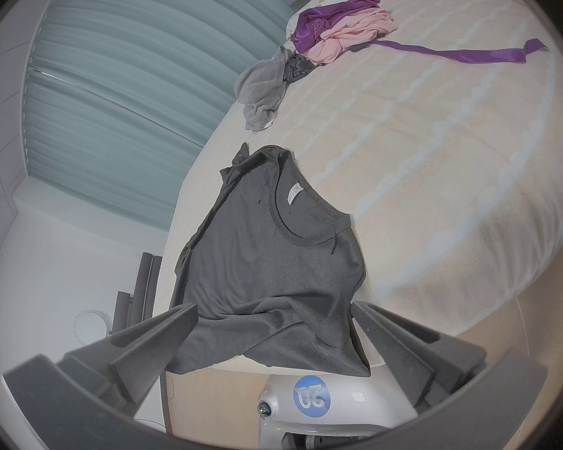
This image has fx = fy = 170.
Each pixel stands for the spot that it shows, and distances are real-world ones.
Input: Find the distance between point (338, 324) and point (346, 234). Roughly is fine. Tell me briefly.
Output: It's about 84mm.
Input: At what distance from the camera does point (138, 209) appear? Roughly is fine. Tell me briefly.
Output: The camera is 1915mm from point (138, 209).
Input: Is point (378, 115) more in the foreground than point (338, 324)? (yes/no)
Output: no
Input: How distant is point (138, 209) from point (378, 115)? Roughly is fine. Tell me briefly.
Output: Roughly 2758mm in a straight line.
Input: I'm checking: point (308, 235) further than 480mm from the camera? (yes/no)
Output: no
